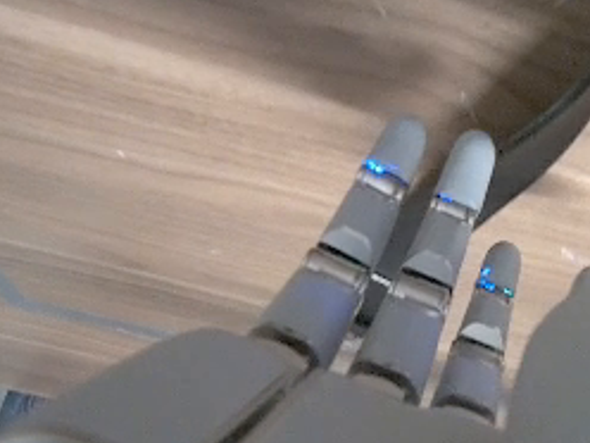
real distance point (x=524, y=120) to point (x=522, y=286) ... 105 millimeters.
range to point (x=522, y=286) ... 262 millimeters.
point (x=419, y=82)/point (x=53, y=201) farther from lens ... Point (x=53, y=201).
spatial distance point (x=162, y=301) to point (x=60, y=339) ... 164 millimeters.
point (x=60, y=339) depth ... 538 millimeters.
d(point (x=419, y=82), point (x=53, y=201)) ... 230 millimeters.
